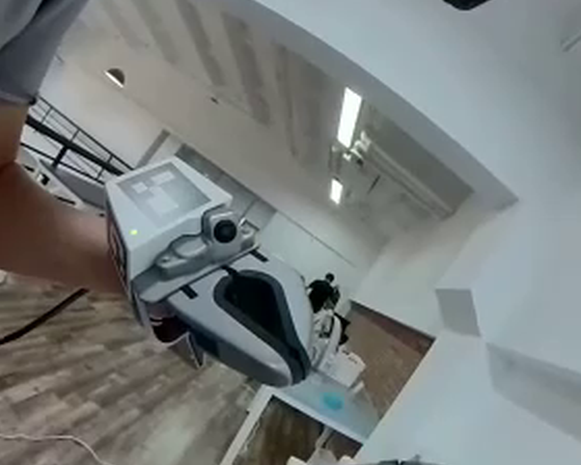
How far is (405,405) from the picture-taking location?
4.000 feet

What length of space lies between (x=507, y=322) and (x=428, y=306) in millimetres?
1064

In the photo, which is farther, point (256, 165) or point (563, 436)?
point (256, 165)

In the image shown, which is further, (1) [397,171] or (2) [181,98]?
(2) [181,98]

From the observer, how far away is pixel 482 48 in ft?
4.224

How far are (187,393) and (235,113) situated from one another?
5.428 meters

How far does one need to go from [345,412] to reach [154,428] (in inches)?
46.94

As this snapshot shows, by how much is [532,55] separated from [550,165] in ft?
2.038

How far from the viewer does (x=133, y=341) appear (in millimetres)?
2656

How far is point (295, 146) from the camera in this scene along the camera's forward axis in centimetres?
619.6

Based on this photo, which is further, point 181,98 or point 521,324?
point 181,98

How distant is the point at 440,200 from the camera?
10.213 ft

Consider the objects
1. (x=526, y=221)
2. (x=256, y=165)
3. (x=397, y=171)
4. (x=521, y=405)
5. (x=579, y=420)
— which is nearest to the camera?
(x=579, y=420)

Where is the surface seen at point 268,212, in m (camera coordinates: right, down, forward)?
(-0.404, -0.366, 6.137)

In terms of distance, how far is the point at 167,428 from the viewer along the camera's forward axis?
1787 millimetres

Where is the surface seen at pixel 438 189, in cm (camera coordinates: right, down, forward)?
(150.8, -50.8, 310.6)

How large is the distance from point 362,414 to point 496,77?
79.05 inches

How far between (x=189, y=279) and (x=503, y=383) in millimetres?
1258

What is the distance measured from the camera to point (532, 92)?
1239 millimetres

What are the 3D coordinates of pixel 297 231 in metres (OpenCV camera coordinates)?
(0.125, -0.023, 5.873)

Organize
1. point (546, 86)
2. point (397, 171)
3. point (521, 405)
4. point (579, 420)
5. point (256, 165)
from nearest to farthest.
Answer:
point (579, 420), point (521, 405), point (546, 86), point (397, 171), point (256, 165)

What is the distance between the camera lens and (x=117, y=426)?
1.566 meters

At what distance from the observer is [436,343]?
1360 millimetres
